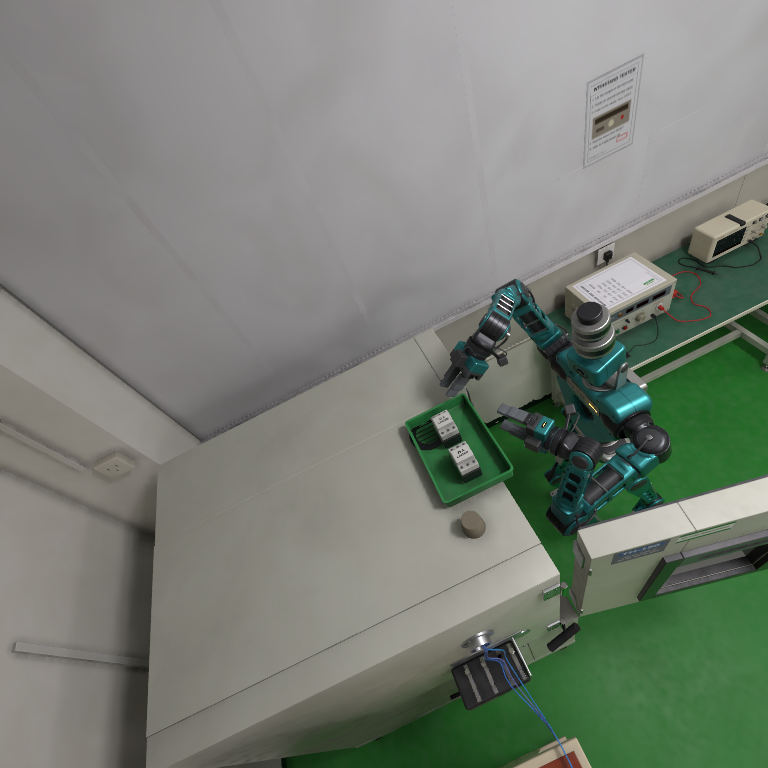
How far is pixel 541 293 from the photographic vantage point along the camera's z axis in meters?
2.022

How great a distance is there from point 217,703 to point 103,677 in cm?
70.6

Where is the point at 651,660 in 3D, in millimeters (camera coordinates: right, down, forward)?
(1136, 1174, 1788)

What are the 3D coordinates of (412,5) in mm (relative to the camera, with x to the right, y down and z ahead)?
(76, -1007, 1120)

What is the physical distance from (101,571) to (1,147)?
134.9cm

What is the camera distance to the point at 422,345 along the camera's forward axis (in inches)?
54.20

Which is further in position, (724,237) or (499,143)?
(724,237)

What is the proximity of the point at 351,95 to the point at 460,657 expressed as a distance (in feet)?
5.276

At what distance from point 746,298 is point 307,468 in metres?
1.988

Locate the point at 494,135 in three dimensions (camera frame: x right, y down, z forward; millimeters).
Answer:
(375, -844, 1430)

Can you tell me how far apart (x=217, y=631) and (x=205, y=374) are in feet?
3.241

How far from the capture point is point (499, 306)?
1.087 m

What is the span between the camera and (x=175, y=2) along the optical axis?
97.3 centimetres

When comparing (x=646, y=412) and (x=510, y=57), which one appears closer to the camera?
(x=646, y=412)

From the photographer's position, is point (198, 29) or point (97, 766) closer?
point (198, 29)

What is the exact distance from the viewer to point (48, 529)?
4.596 ft

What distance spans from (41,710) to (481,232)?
2053 mm

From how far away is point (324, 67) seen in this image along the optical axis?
3.768 ft

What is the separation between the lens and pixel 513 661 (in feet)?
3.821

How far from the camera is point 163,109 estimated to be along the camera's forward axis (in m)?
1.096

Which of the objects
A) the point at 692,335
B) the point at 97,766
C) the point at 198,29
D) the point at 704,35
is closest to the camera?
the point at 198,29

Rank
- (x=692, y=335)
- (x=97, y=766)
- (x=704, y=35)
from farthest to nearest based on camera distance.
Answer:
(x=692, y=335) → (x=704, y=35) → (x=97, y=766)

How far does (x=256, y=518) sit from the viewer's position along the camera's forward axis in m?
1.179
